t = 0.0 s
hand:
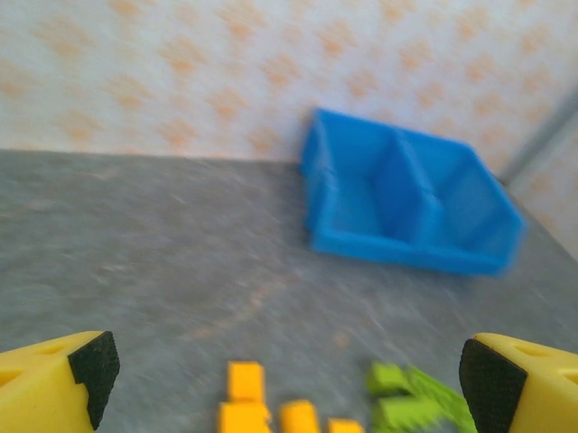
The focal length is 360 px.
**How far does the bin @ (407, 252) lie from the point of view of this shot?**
19.7 inches

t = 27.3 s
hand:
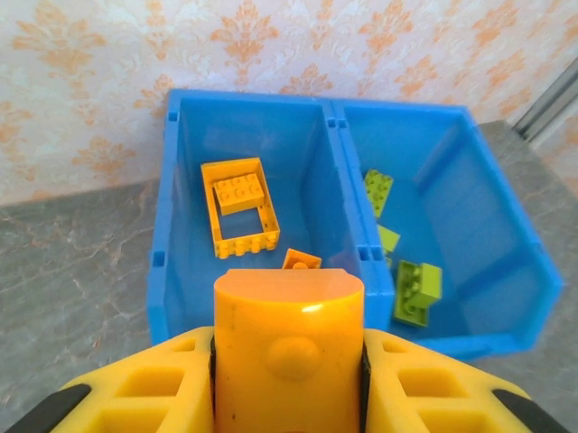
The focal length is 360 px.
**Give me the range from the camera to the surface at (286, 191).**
16.3 inches

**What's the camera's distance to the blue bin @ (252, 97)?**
13.1 inches

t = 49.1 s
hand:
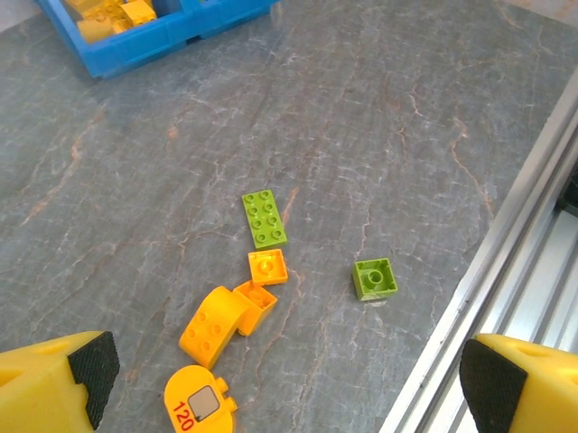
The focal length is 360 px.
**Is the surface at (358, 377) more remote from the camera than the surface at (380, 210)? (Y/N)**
N

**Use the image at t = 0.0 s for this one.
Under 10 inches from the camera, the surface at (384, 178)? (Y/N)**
N

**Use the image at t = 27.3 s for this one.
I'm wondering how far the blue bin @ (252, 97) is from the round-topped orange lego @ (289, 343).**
11.8 inches

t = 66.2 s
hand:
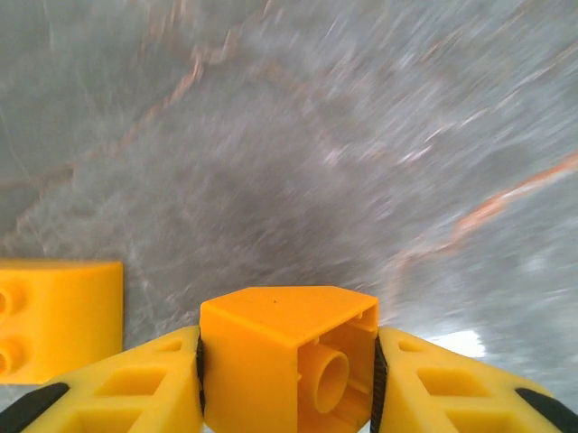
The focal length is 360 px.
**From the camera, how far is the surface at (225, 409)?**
3.2 inches

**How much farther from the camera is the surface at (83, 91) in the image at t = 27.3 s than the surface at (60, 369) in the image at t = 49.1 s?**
8.9 inches

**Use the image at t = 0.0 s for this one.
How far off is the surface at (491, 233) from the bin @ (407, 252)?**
6.4 inches

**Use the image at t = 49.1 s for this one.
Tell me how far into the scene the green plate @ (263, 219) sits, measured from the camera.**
14.2 inches

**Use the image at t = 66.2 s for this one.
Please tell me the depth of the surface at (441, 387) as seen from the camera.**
2.7 inches

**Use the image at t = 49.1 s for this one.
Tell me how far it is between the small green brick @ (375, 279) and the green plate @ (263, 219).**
4.8 inches

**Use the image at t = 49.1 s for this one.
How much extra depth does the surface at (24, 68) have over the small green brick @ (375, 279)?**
6.0 inches

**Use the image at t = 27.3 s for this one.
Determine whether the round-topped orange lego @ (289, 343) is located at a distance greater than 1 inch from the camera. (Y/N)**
Y

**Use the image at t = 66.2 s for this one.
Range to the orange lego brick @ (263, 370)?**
2.9 inches

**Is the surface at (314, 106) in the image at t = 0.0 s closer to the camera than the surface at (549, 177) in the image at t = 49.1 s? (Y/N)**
N

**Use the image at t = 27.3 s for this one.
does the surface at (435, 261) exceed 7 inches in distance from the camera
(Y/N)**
Y

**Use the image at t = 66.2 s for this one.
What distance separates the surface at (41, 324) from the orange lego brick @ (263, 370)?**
2.6 inches

